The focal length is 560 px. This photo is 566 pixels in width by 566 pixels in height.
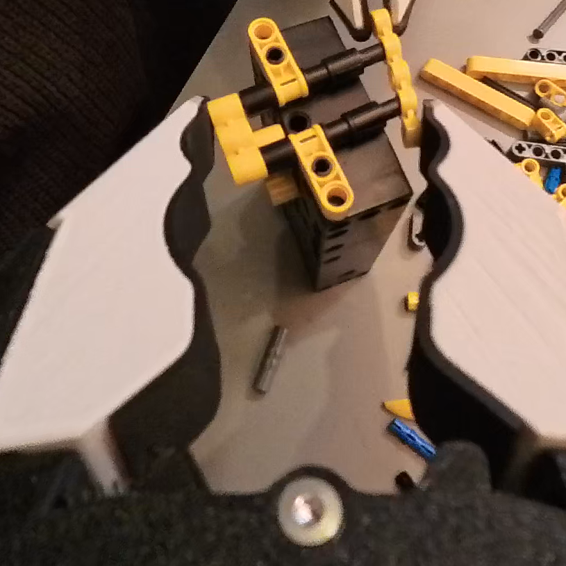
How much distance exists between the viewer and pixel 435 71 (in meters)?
0.239

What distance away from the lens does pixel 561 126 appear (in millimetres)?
228

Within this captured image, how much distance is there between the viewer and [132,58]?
9.61 inches

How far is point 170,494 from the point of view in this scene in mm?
61

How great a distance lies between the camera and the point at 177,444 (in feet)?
0.256

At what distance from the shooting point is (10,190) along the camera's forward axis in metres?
0.228

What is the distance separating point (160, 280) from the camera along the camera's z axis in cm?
8.5

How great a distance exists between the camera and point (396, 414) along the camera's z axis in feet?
0.737

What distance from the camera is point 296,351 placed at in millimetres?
233
